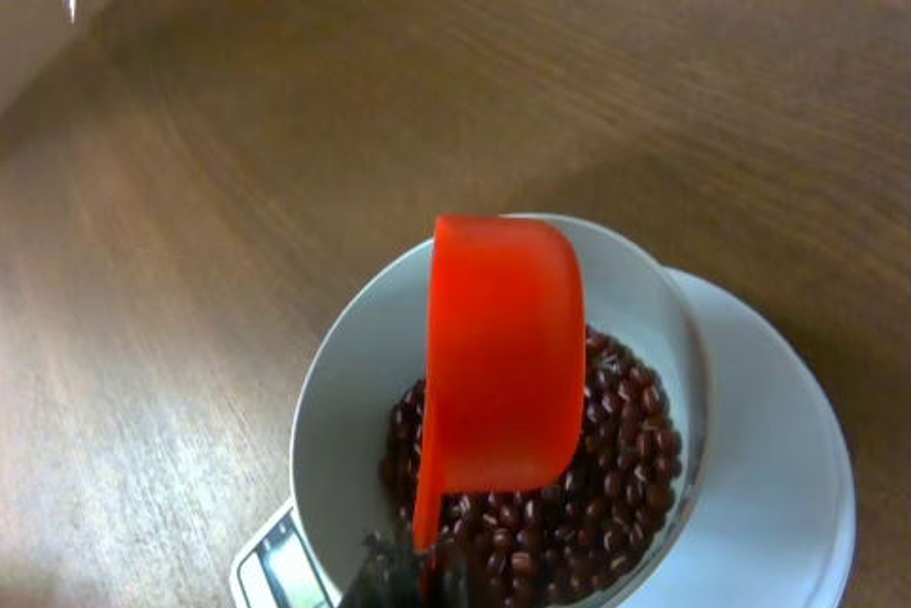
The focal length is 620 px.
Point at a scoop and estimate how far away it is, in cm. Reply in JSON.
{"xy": [506, 300], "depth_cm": 10.4}
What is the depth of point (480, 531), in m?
0.183
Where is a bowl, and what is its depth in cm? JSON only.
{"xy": [368, 366], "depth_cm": 20.8}
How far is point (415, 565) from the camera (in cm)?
8.3
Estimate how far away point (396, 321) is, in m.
0.206
